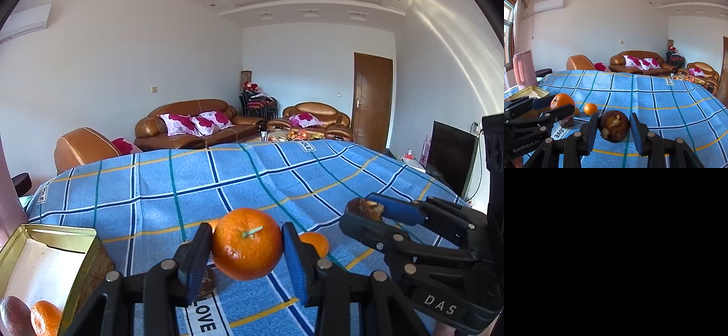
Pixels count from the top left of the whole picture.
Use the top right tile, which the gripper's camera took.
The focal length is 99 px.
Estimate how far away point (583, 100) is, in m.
0.330
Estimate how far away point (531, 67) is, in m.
0.402
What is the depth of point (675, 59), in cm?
305.5
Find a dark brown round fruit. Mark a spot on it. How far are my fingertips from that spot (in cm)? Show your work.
Where the fingertips would meet: at (614, 117), depth ~ 12.9 cm
Dark brown round fruit: at (614, 126), depth ~ 10.2 cm
Ahead = object depth - fingertip depth = 10.2 - 12.9 = -2.7 cm
Right of the fingertips ~ 0.0 cm
Down from the fingertips ~ 0.3 cm
Distance = sqrt(ahead**2 + right**2 + down**2) = sqrt((-2.7)**2 + 0.0**2 + 0.3**2) = 2.7 cm
